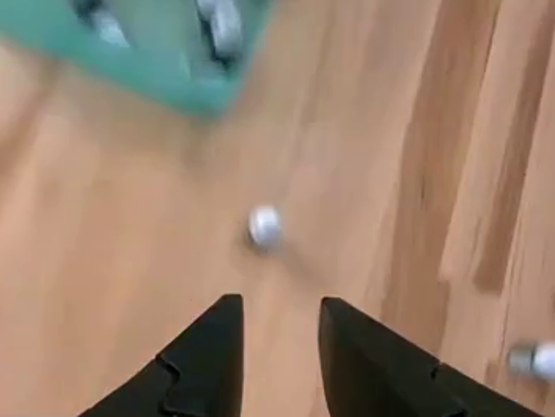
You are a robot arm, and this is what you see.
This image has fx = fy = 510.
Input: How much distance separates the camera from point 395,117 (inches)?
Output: Somewhere near 14.5 in.
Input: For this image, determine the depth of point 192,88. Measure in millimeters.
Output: Roughly 342 mm.
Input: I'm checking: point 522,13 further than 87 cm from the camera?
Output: nope
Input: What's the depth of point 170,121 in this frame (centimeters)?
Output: I'd estimate 33.6 cm.
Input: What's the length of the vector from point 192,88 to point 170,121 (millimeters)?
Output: Looks like 27 mm.
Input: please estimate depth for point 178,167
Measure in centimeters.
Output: Maybe 32.9 cm.
